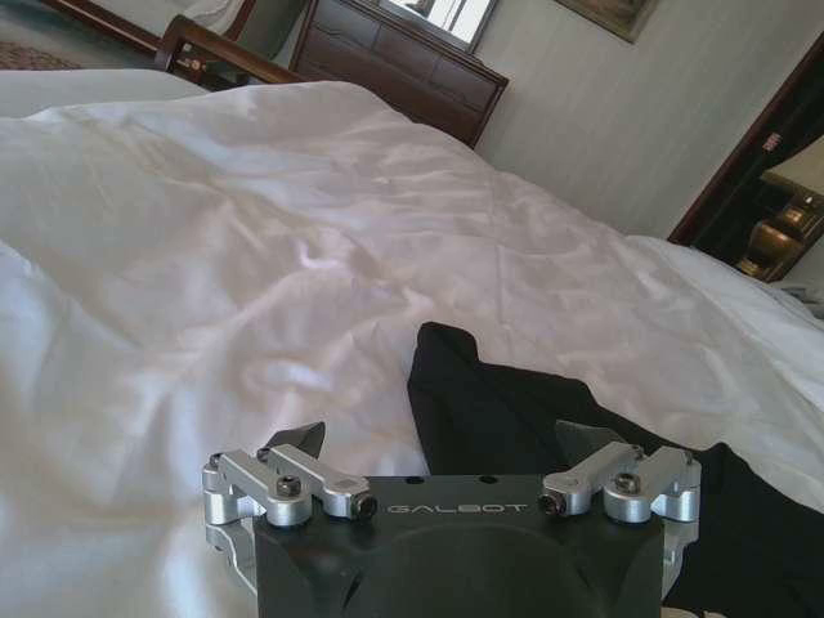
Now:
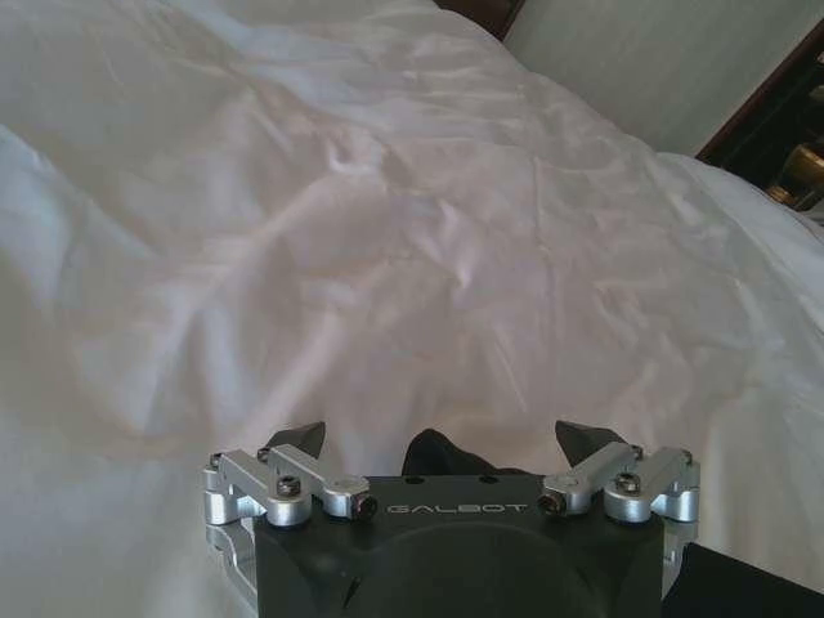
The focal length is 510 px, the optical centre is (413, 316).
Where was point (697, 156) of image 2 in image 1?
[667, 238]
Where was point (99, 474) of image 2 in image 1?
[60, 546]
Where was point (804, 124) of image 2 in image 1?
[762, 203]
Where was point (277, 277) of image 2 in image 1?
[243, 362]
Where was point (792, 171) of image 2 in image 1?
[757, 246]
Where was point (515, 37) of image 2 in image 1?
[484, 145]
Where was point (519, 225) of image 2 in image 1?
[483, 307]
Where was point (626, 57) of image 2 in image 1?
[591, 153]
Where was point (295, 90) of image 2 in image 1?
[272, 199]
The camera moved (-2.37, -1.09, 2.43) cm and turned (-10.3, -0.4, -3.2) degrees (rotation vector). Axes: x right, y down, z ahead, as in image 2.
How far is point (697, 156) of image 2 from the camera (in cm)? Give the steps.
Same point in image 1: (667, 238)
Lens distortion: small
Corrected for the turn = (667, 238) rotated by (10.3, 0.4, 3.2) degrees = (689, 155)
Disparity in x = 689 - 697 = -8 px, too small to triangulate
Depth ≈ 327.4 cm
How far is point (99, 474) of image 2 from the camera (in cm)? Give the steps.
Same point in image 1: (60, 546)
Lens distortion: small
Corrected for the turn = (60, 546) rotated by (10.3, 0.4, 3.2) degrees = (76, 424)
Disparity in y = 424 - 474 = -50 px
Pixels from centre = 424 - 316 = 108 px
Depth = (focal length * move down - pixels from centre * move ahead) / disparity = (510 * (-1.09) - 108 * 2.43) / (-50) = (-555.9 - 262.44) / (-50) = -818.34 / (-50) = 16.4 cm
